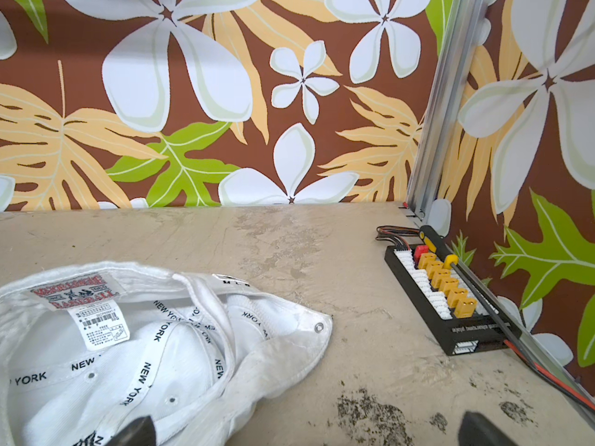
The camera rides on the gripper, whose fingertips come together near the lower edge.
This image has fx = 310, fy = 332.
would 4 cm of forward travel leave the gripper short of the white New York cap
yep
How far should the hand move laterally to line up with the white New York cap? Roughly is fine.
left by 18 cm
